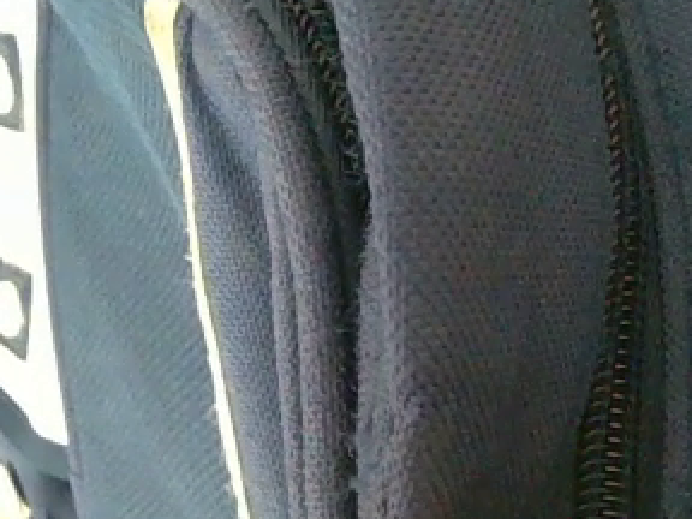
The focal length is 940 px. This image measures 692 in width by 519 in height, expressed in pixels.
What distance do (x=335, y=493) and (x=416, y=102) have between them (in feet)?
0.127

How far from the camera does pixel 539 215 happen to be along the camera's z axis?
0.298ft

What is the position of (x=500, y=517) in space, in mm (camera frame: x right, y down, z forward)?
(16, 26, 93)

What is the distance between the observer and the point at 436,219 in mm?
84

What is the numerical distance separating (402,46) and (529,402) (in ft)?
0.122

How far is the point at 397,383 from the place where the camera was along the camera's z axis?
0.084 m

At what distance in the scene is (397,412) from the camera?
0.276ft

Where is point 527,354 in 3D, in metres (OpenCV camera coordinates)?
(0.018, 0.009, 0.092)

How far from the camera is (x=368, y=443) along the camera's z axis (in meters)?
0.088

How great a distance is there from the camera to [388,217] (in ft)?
0.270

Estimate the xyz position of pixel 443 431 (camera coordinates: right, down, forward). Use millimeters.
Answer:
(9, 16, 86)

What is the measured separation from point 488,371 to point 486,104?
25 mm

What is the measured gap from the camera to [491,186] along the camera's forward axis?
0.285 ft

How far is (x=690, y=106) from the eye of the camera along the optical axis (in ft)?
0.347

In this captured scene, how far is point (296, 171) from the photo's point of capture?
97 millimetres
